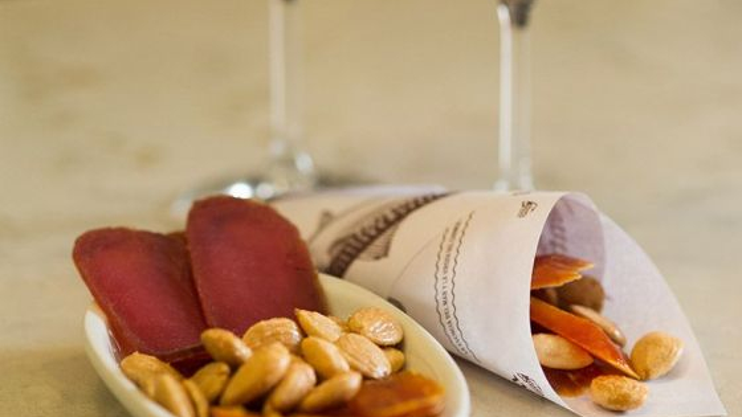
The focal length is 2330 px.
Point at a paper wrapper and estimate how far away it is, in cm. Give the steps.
Location: (492, 276)
Endpoints: (281, 200), (706, 367)
Size in pixels = sqrt((706 - 281)^2 + (367 - 200)^2) = 457 px
Actual size ≈ 14.7 cm
Distance = focal length * actual size / size in pixels = 2330 * 14.7 / 457 = 74.9 cm
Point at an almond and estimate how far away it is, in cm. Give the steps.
Location: (257, 375)
Endpoints: (221, 405), (285, 348)
Size in pixels = sqrt((285 - 221)^2 + (405 - 348)^2) = 86 px
Actual size ≈ 2.4 cm
Distance = focal length * actual size / size in pixels = 2330 * 2.4 / 86 = 65.0 cm
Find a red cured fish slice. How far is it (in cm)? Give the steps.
Location: (248, 264)
Endpoints: (192, 205), (321, 311)
Size in pixels = sqrt((321 - 192)^2 + (311 - 205)^2) = 167 px
Actual size ≈ 5.3 cm
Distance = focal length * actual size / size in pixels = 2330 * 5.3 / 167 = 73.9 cm
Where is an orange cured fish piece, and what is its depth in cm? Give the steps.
Location: (581, 334)
Endpoints: (530, 302), (637, 376)
Size in pixels = sqrt((637 - 530)^2 + (376 - 302)^2) = 130 px
Actual size ≈ 4.1 cm
Distance = focal length * actual size / size in pixels = 2330 * 4.1 / 130 = 73.5 cm
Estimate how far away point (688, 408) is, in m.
0.715
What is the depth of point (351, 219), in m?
0.805
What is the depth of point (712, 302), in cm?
80.5
